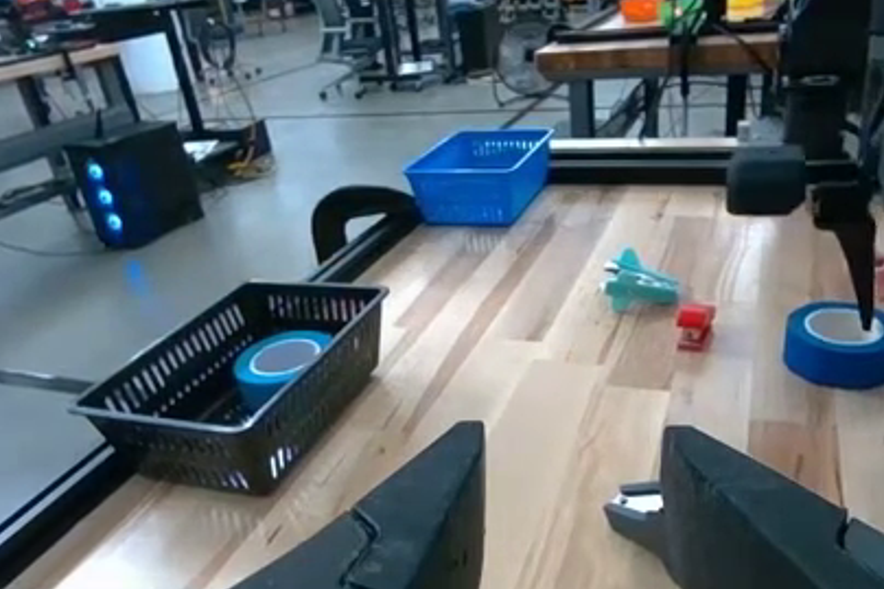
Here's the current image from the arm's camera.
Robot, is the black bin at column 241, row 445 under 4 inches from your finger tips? no
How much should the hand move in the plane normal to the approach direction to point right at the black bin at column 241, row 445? left: 5.6 inches, down: 4.1 inches
